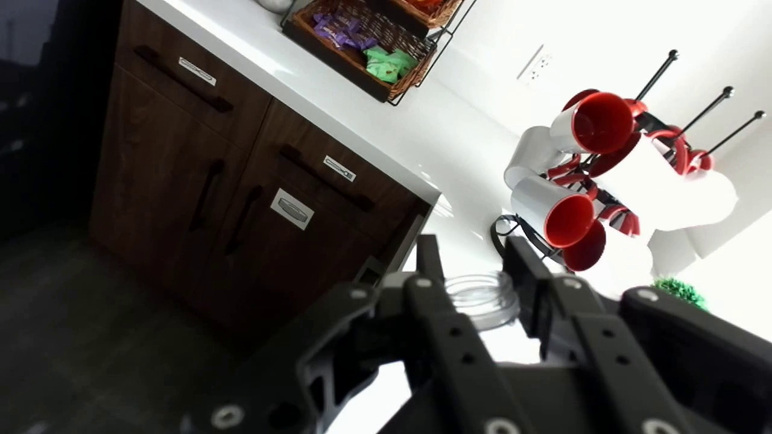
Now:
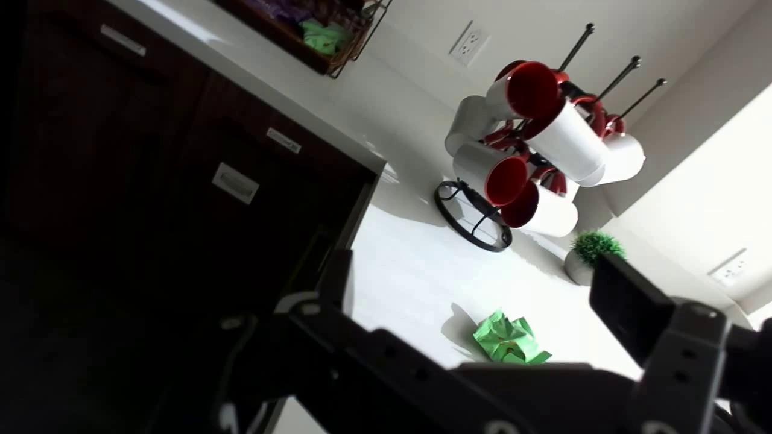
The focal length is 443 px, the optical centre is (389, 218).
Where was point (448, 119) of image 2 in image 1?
[509, 150]
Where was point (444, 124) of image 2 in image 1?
[504, 155]
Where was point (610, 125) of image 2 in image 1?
[695, 161]
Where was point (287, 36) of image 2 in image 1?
[350, 64]
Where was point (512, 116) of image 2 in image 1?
[578, 150]
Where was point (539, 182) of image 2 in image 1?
[607, 222]
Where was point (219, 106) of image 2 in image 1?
[280, 133]
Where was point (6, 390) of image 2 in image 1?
[76, 392]
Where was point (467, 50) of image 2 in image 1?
[536, 75]
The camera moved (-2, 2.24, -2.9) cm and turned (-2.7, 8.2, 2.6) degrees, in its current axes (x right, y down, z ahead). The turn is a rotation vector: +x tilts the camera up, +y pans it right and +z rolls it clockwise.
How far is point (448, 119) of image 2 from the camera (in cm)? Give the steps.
Match in image 1: (509, 150)
Lens distortion: small
Without the rotation = (509, 150) rotated by (2.7, -8.2, -2.6) degrees = (440, 127)
Parallax in x = 440 - 448 = -8 px, too small to triangulate
Depth by eye ≈ 136.1 cm
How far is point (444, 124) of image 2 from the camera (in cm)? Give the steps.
Match in image 1: (504, 155)
Lens distortion: small
Without the rotation = (504, 155) rotated by (2.7, -8.2, -2.6) degrees = (436, 132)
Parallax in x = 436 - 444 = -8 px, too small to triangulate
Depth by eye ≈ 130.7 cm
